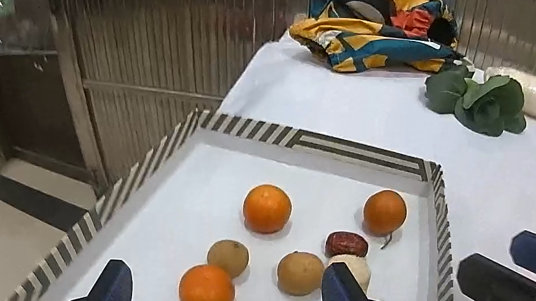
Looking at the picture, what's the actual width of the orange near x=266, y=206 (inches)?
1.3 in

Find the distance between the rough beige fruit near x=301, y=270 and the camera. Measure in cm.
19.5 cm

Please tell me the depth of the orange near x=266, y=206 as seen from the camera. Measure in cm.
23.4 cm

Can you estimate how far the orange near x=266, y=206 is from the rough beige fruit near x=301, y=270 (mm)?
55 mm

